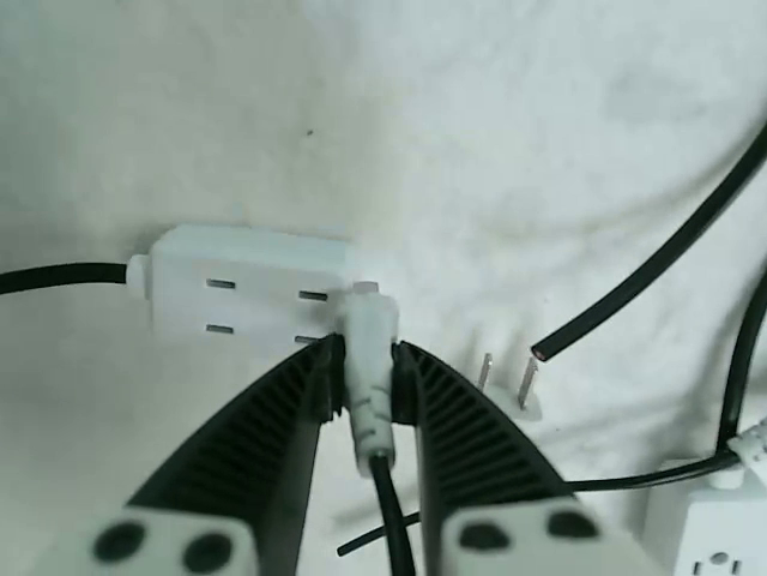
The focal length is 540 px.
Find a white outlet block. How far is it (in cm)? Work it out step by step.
Position in the image: (265, 287)
Edges: (127, 274), (338, 299)
Apparent span = sqrt((338 - 127)^2 + (299 - 274)^2) = 212 px
True span ≈ 5.9 cm
Distance from the camera = focal length * true span / apparent span = 540 * 5.9 / 212 = 15.0 cm
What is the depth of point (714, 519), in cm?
16.2
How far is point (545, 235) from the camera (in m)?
0.144
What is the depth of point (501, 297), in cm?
15.2
